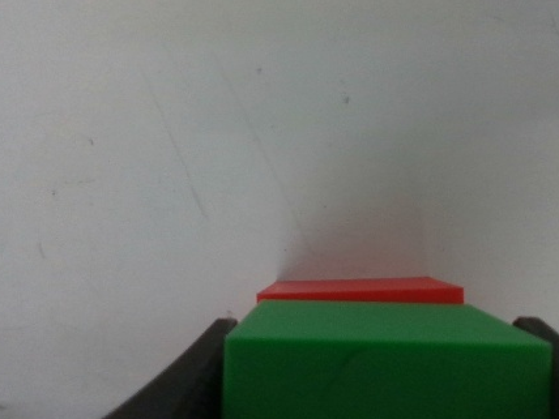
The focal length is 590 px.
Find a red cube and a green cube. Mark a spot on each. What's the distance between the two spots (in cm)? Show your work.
Red cube: at (362, 291), depth ~ 16.7 cm
Green cube: at (387, 377), depth ~ 8.5 cm
Offset across the image ~ 0.2 cm
Depth offset = 16.7 - 8.5 = 8.2 cm
Straight-line distance = sqrt(offset across the image**2 + depth offset**2) = sqrt(0.2**2 + 8.2**2) = 8.2 cm
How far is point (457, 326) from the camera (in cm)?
10.6
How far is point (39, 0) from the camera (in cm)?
17.7
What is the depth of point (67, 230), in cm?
17.2
